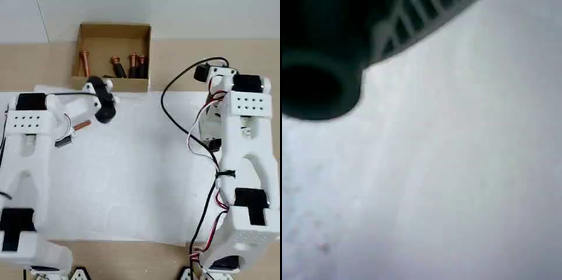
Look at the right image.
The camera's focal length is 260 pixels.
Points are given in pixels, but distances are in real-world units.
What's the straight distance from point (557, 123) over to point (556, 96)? 2.1 cm.
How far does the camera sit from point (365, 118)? 20.4 cm.
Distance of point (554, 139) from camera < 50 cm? Yes.
